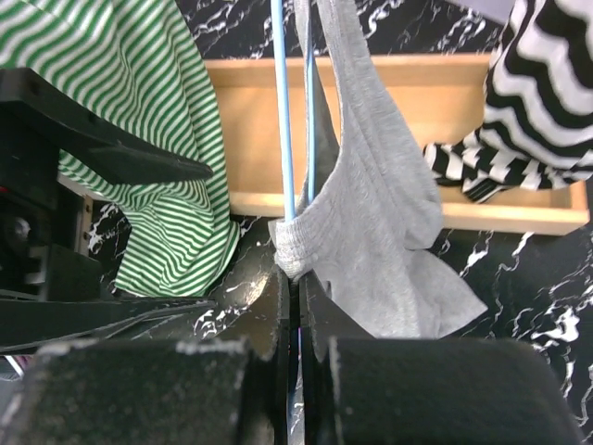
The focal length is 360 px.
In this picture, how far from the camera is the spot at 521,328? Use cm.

43.0 centimeters

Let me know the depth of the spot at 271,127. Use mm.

568 millimeters

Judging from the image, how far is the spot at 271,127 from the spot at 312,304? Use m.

0.503 meters

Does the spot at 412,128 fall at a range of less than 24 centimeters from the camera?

No

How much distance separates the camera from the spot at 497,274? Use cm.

45.3 centimeters

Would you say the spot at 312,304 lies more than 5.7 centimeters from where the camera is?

Yes

